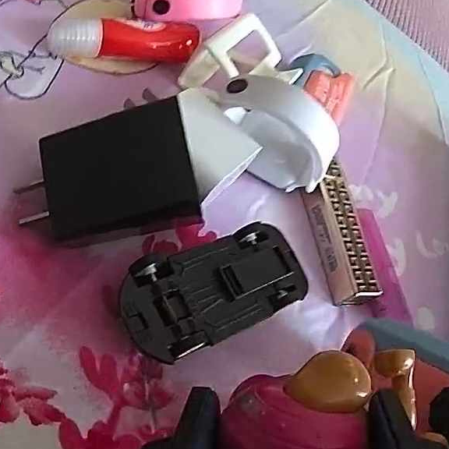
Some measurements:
How far back from the lens is the black toy car located at (185, 301)?
a. 0.155 m
b. 0.323 m
c. 0.224 m
a.
To pick up the black toy car located at (185, 301), how wide is it across?
a. 0.033 m
b. 0.021 m
a.
